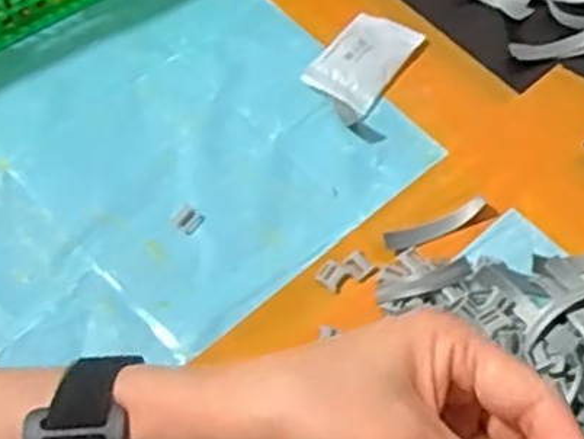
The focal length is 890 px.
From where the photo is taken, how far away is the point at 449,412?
30.8 cm

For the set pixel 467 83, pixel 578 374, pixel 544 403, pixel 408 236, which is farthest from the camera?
pixel 467 83

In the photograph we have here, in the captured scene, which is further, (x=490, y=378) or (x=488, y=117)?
(x=488, y=117)

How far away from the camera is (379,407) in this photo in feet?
0.93

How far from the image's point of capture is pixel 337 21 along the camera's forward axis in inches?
19.73

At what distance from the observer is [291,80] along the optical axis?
18.54 inches

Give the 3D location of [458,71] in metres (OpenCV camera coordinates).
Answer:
(0.090, -0.079, 0.481)

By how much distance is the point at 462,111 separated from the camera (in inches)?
18.33

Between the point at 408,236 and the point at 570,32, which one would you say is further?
the point at 570,32

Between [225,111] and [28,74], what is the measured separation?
0.369 ft

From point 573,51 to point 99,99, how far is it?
0.26 m

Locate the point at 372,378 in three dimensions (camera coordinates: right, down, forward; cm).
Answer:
(2.6, 5.2, 29.1)

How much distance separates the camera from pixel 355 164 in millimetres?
447

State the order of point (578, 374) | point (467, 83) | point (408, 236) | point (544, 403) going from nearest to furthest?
1. point (544, 403)
2. point (578, 374)
3. point (408, 236)
4. point (467, 83)

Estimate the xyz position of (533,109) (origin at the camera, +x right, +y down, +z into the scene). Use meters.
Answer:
(0.126, -0.057, 0.466)

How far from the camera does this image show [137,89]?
1.555 ft

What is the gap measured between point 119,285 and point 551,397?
8.17 inches

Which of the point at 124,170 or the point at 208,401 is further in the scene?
the point at 124,170

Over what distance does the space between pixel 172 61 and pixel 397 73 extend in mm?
122

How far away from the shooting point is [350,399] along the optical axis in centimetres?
28.4

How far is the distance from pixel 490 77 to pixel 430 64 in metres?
0.03

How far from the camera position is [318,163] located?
44.8 centimetres

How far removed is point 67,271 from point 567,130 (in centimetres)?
26.0
